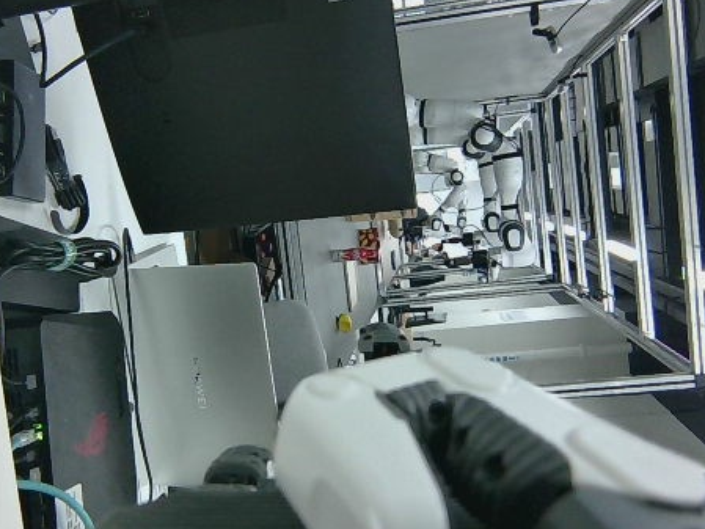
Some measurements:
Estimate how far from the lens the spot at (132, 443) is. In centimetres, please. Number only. 90.8
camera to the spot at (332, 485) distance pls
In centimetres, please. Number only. 8.9
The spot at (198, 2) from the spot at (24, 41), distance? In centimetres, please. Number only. 22.2
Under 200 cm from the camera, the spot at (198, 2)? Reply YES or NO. YES
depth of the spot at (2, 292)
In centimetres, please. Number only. 68.6
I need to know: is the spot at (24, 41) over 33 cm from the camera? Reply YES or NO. YES
